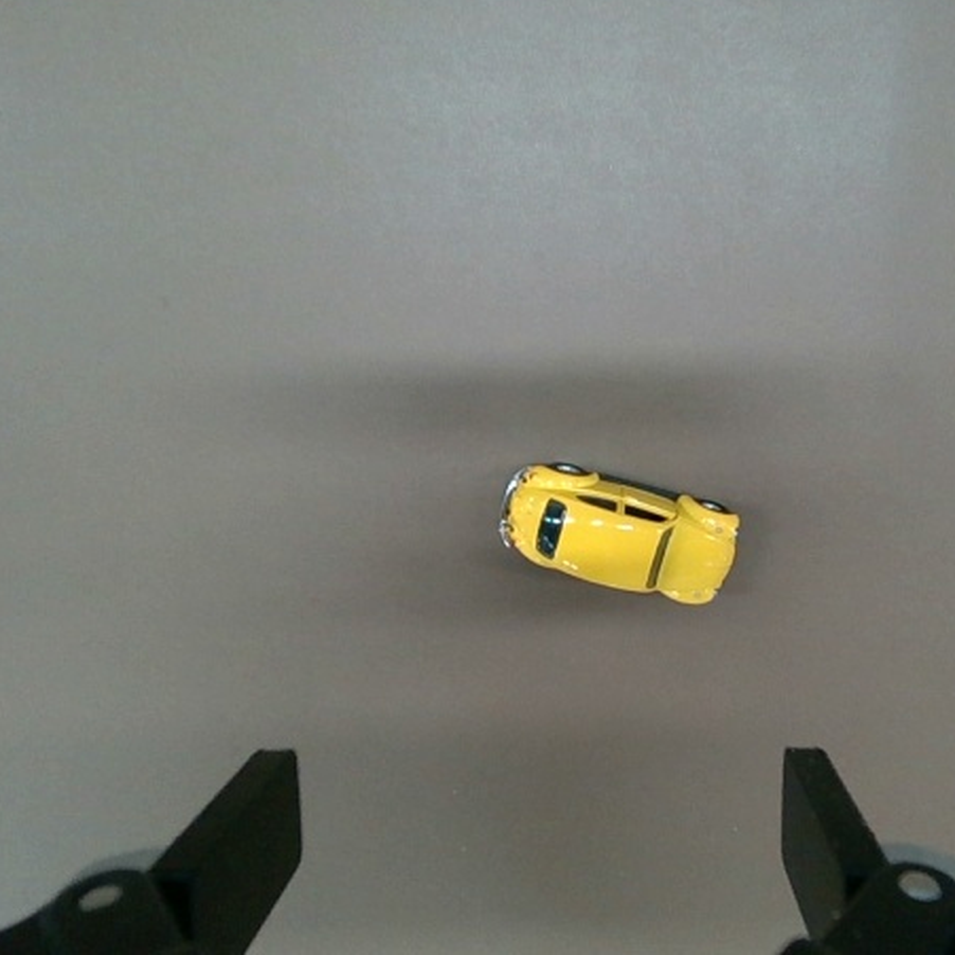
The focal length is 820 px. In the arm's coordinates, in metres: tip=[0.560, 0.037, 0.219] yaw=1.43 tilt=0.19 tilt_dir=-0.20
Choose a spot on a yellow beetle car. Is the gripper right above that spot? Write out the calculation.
Yellow beetle car: pixel (604, 530)
Going straight down, the gripper lands at: (577, 454)
Offset right in the picture: about 0.012 m
Offset up in the picture: about -0.023 m
Picture right, in the arm's axes = (cos(yaw), sin(yaw)) = (cos(1.43), sin(1.43)) = (0.140, 0.990)
Picture up, in the arm's axes = (-sin(yaw), cos(yaw)) = (-0.990, 0.140)
Move = offset right * picture right + offset up * picture up = 0.012 * (0.140, 0.990) + (-0.023) * (-0.990, 0.140) = (0.024, 0.009) m
Goal = tip + move = (0.560, 0.037) + (0.024, 0.009) = (0.584, 0.046) m
Distance to move = sqrt(0.024^2 + 0.009^2) = 0.026 m
Lined up (within 0.02 m)? 0.026 >= 0.02, so no
